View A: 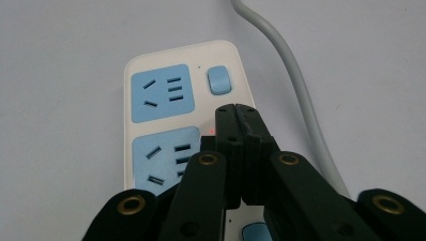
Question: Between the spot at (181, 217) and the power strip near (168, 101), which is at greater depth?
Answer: the power strip near (168, 101)

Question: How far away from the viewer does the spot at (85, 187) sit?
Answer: 14.1 centimeters

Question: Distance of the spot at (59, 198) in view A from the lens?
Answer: 13.9 centimeters

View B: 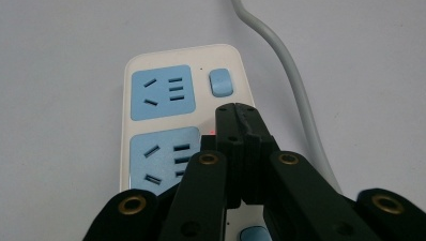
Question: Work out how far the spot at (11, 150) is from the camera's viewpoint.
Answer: 15.0 centimeters

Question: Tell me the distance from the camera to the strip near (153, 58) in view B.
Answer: 14.3 centimeters

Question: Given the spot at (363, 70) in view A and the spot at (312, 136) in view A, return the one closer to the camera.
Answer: the spot at (312, 136) in view A

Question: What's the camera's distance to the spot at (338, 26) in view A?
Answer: 17.8 centimeters

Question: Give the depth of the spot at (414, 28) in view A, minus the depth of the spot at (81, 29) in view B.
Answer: -3.3 centimeters

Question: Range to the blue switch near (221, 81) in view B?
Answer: 12.9 centimeters

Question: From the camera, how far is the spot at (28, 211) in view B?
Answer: 13.0 centimeters

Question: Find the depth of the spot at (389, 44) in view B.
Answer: 17.7 centimeters

